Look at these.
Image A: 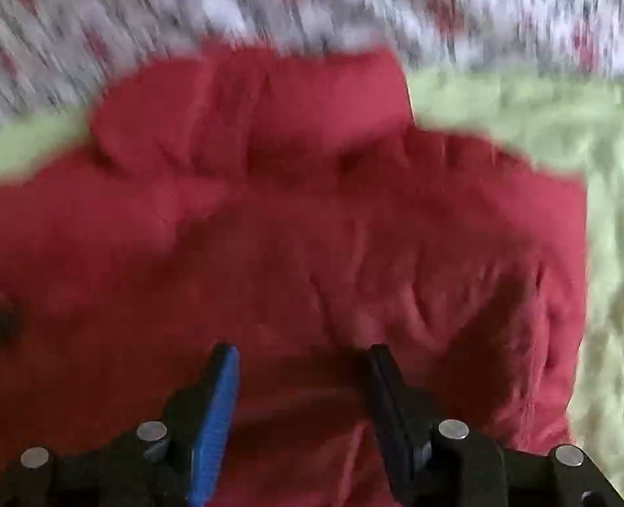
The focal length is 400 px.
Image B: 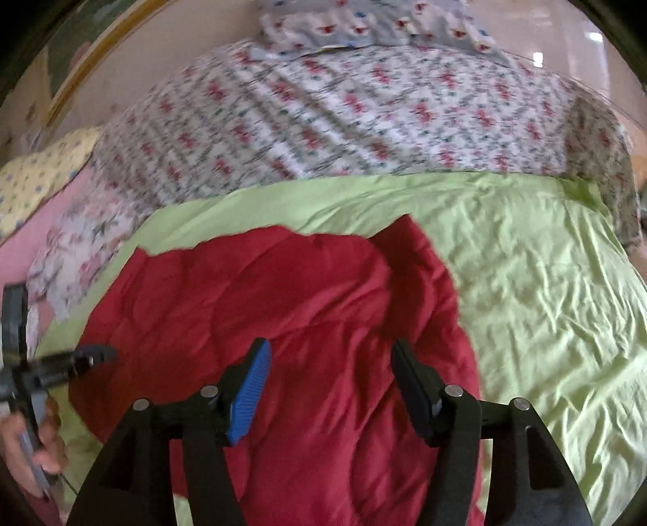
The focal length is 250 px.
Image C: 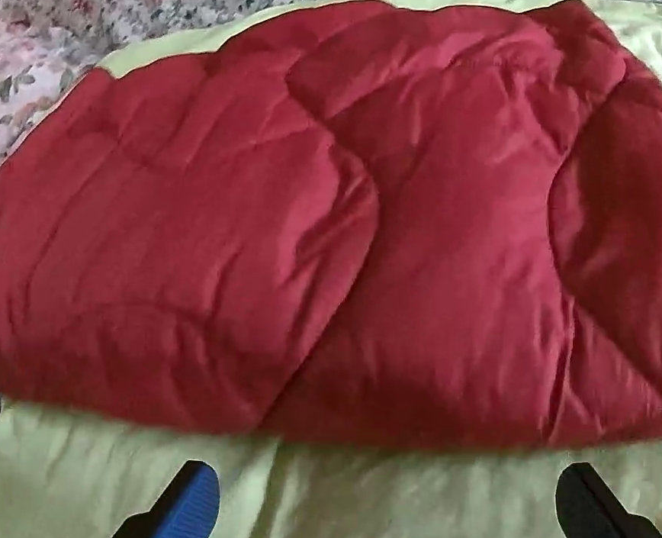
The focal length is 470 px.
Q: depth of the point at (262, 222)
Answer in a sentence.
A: Along the camera's viewing axis, the point at (262, 222) is 17 cm out.
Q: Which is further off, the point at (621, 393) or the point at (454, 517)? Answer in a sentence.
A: As for the point at (621, 393) and the point at (454, 517), the farther away is the point at (454, 517).
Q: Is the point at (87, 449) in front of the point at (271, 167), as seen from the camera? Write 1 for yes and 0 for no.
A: 0
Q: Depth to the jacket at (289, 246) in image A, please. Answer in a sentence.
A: The distance from the camera to the jacket at (289, 246) in image A comes out to 16 cm.
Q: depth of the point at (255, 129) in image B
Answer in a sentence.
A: The point at (255, 129) in image B has a depth from the camera of 42 cm.
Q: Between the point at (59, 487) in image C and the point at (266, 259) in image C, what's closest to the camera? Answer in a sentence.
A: Comparing how far the point at (59, 487) in image C and the point at (266, 259) in image C are from the camera, the nearer is the point at (266, 259) in image C.
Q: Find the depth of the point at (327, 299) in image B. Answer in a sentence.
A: The camera is separated from the point at (327, 299) in image B by 19 cm.
